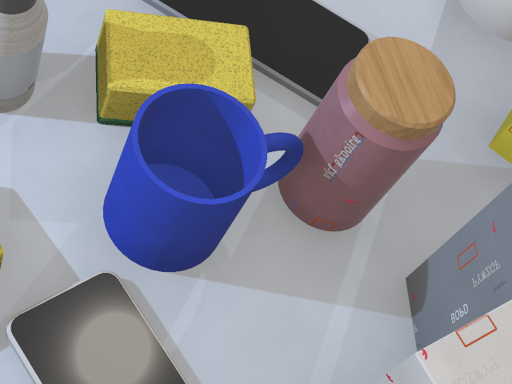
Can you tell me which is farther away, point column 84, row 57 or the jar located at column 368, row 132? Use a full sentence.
Given point column 84, row 57 and the jar located at column 368, row 132, the farther one from the lens is point column 84, row 57.

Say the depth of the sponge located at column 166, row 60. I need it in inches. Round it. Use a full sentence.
The estimated depth of the sponge located at column 166, row 60 from the camera is 22in.

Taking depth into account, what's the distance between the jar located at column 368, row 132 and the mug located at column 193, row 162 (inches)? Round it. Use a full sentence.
Measured point to point, the jar located at column 368, row 132 and the mug located at column 193, row 162 are 5in apart.

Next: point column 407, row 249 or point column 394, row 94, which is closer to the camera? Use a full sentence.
Between point column 407, row 249 and point column 394, row 94, the one closer to the camera is point column 394, row 94.

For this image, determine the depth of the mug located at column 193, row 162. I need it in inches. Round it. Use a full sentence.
The mug located at column 193, row 162 sits 22in from the camera.

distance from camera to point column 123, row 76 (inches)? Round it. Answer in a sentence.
The distance between the camera and point column 123, row 76 comes out to 22in.

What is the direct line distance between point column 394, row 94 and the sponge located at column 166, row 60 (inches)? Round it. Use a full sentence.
The estimated distance from the sponge located at column 166, row 60 to point column 394, row 94 is 6in.

